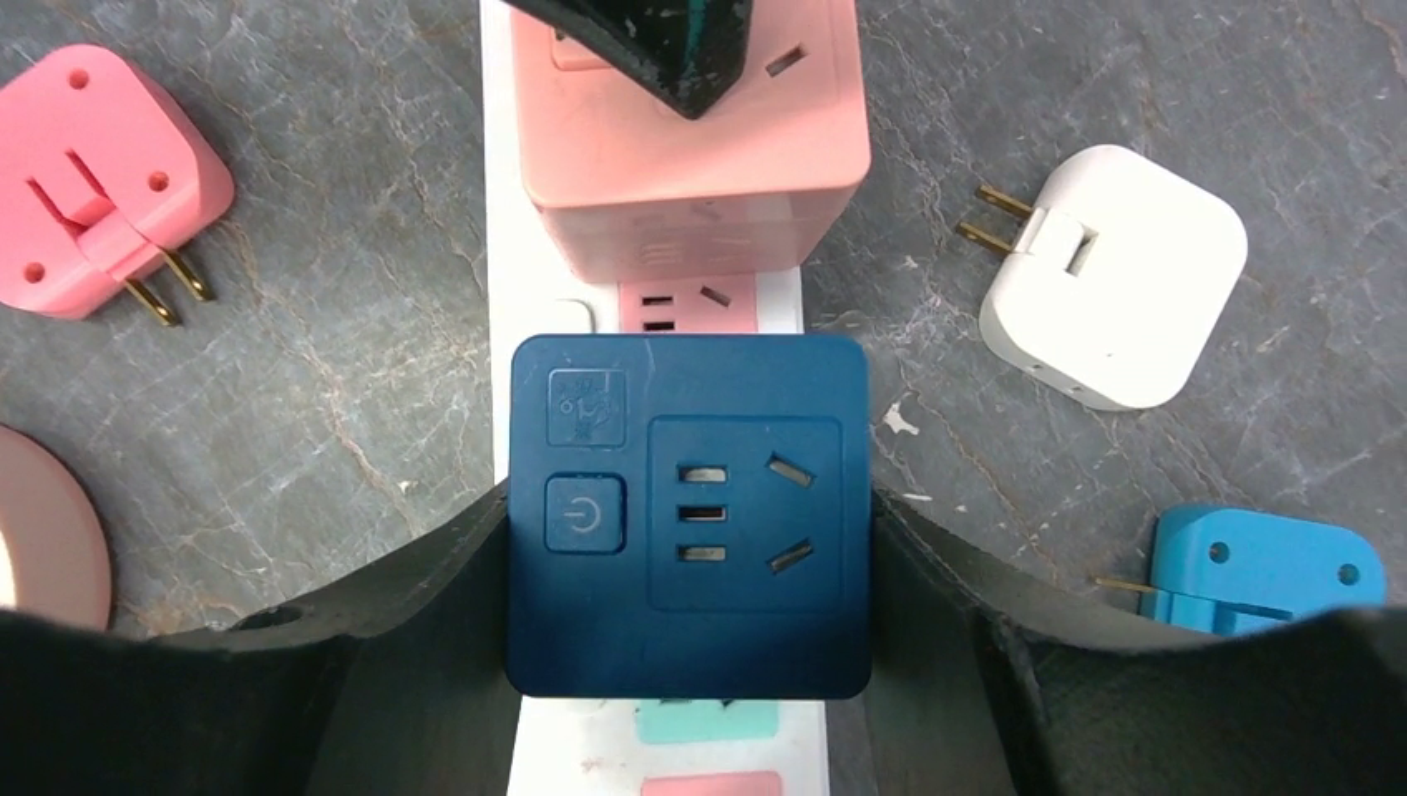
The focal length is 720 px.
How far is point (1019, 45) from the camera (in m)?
0.214
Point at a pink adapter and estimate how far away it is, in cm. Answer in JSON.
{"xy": [115, 174], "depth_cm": 19.0}
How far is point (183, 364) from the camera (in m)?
0.204
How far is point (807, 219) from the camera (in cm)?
13.6
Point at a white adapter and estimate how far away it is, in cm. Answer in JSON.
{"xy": [1125, 256], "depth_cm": 19.4}
